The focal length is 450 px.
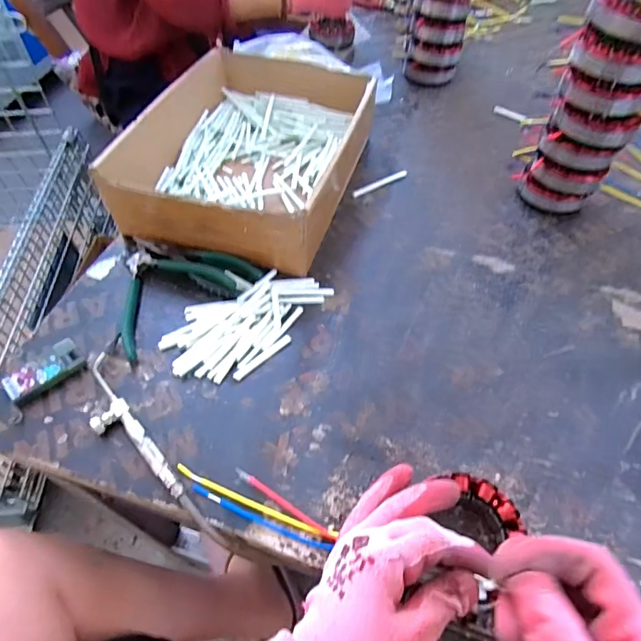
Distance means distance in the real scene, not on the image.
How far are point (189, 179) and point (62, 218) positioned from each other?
0.541m

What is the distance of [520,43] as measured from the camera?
0.872 meters

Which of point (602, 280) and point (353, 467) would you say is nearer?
point (353, 467)

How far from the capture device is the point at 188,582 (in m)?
0.513

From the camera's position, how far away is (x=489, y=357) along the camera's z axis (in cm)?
44.2

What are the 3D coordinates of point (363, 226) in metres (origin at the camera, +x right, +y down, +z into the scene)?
(0.053, -0.115, 0.553)

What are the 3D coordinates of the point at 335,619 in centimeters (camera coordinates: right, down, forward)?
(0.9, 17.4, 26.2)

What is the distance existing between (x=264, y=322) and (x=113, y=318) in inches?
6.15

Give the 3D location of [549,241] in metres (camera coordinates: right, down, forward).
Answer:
(0.277, -0.095, 0.545)

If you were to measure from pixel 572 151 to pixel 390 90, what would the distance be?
34.1 centimetres

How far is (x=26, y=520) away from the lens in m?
0.855

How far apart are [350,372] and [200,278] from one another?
0.625ft

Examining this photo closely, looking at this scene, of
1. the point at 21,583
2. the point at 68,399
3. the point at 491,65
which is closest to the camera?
the point at 21,583

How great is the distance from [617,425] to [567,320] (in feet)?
0.382

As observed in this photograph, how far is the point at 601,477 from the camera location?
370 millimetres

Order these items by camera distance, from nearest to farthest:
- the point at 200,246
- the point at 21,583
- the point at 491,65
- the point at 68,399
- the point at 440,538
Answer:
the point at 440,538, the point at 21,583, the point at 68,399, the point at 200,246, the point at 491,65

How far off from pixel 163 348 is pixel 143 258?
4.68 inches

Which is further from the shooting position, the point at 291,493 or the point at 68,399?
the point at 68,399

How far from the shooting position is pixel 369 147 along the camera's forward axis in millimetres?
656

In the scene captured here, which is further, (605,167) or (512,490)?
(605,167)

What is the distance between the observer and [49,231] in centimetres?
90.4

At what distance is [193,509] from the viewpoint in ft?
1.149

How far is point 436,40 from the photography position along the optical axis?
2.348ft
